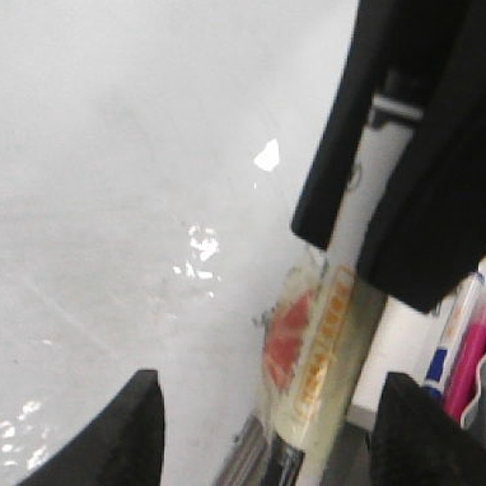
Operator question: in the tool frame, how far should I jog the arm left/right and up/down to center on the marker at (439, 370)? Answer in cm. Right by 12.2 centimetres / down by 16.8 centimetres.
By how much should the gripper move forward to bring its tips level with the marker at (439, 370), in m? Roughly 0.278 metres.
